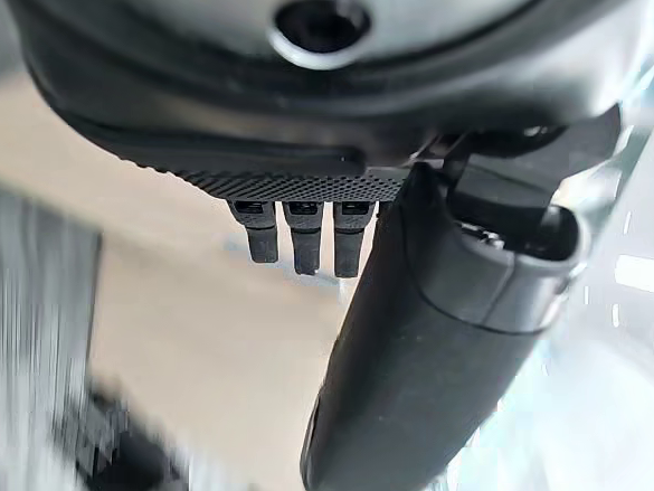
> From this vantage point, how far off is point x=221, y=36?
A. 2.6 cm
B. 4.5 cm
B
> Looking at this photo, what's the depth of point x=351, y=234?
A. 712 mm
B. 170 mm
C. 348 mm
B
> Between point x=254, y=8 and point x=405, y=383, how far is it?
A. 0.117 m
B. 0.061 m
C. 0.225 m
B
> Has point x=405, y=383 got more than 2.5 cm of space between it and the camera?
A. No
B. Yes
B
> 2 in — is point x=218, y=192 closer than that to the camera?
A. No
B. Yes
A
